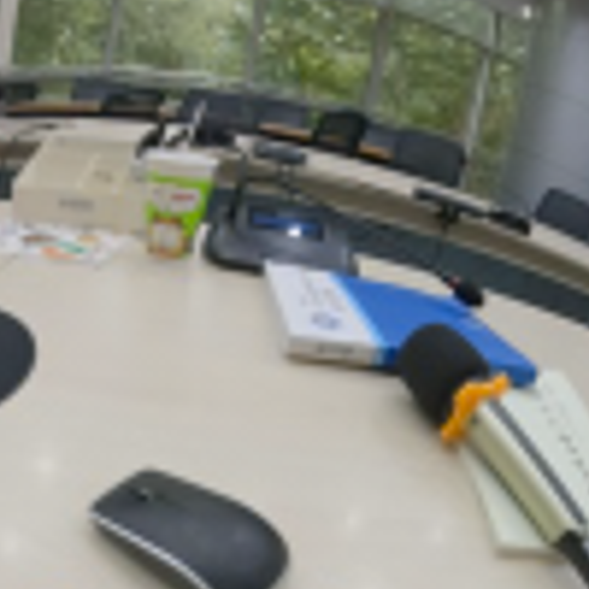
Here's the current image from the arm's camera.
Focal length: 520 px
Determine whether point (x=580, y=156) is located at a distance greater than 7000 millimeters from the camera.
Nope.
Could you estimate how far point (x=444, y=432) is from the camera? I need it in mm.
Around 399 millimeters.
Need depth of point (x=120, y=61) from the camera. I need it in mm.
Around 4715 millimeters.
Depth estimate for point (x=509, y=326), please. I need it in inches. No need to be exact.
Around 30 inches.
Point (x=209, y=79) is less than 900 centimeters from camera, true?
Yep.
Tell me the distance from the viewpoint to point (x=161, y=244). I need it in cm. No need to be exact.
Around 62 centimeters.
